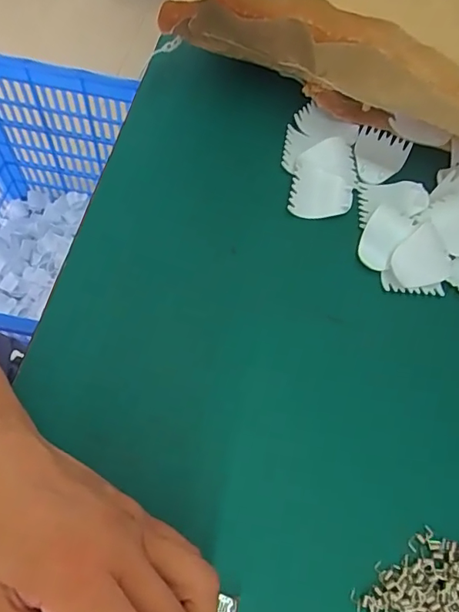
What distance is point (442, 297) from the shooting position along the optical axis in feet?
1.090

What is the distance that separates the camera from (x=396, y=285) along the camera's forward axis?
1.083 ft

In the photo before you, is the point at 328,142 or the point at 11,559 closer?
the point at 11,559

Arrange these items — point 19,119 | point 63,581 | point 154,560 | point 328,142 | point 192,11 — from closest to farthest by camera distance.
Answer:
point 63,581, point 154,560, point 192,11, point 328,142, point 19,119

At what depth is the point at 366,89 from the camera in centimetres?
33.3

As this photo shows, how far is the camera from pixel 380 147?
1.249ft

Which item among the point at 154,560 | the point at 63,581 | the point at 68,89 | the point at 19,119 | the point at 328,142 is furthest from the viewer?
the point at 19,119

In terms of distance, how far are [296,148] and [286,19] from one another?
3.44 inches

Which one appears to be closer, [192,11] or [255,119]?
[192,11]

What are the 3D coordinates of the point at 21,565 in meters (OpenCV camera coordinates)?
(-0.079, 0.098, 0.195)

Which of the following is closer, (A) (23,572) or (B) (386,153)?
(A) (23,572)

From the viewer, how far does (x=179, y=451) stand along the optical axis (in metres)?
0.391

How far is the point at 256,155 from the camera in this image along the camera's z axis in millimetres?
369

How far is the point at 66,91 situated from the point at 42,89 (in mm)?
43

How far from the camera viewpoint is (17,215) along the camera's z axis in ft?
3.579

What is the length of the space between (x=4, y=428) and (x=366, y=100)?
0.989 ft

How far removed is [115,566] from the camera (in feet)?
0.654

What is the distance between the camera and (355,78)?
336mm

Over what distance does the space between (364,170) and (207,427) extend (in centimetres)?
22.4

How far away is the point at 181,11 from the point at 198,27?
28mm

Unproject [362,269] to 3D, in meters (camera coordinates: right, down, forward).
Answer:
(0.089, -0.025, 0.337)

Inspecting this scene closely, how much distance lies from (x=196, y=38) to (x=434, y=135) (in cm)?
19.1

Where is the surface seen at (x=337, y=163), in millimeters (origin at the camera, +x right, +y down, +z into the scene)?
(78, -103, 359)
